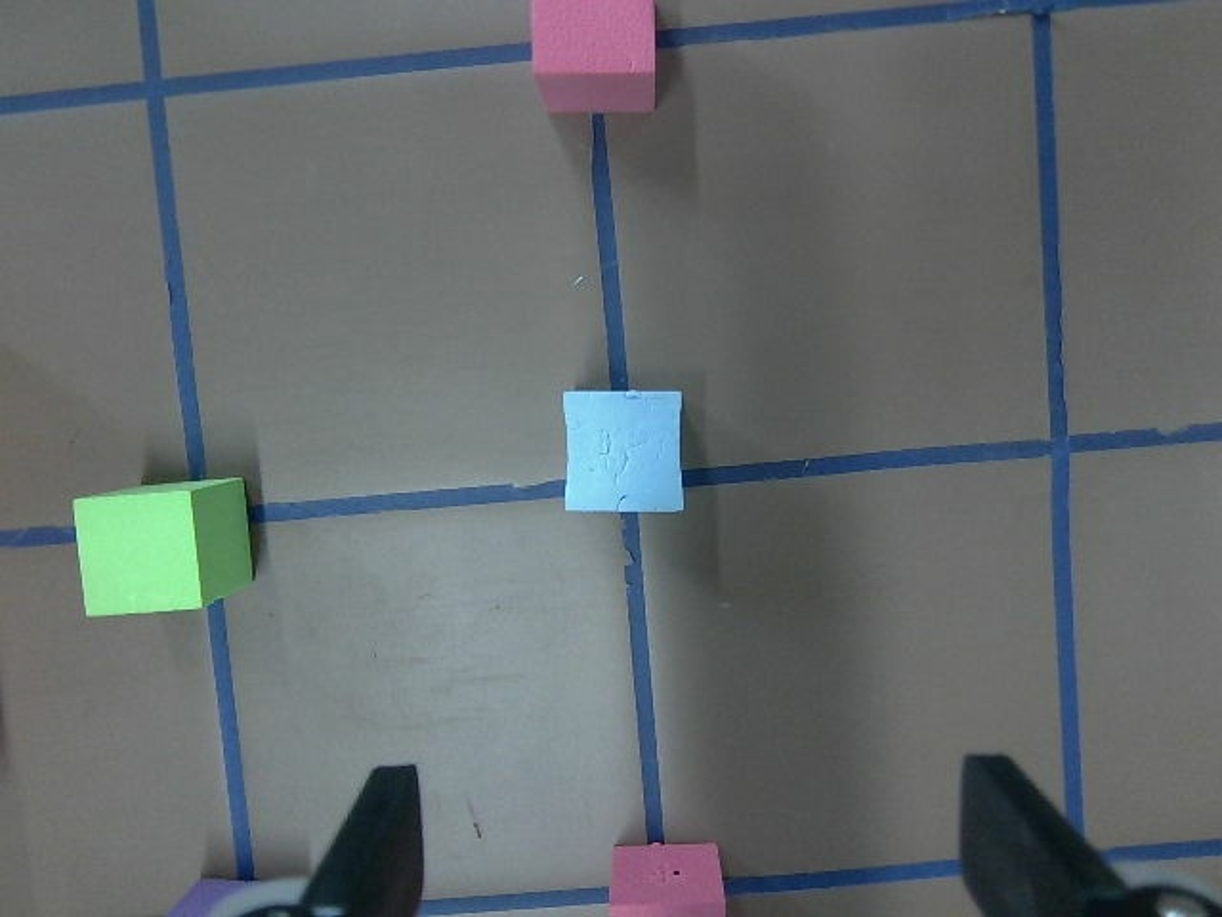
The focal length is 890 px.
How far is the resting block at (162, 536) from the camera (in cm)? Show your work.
Actual size ≈ 6.2 cm
Opposite edges: (157, 486), (170, 610)
Apparent size = √((170 - 157)² + (610 - 486)²) = 125 px
Depth = focal length × actual size / apparent size = 890 × 6.2 / 125 = 44.1 cm
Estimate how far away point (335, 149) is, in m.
0.485
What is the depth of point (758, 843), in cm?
51.0
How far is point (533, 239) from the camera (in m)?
0.487
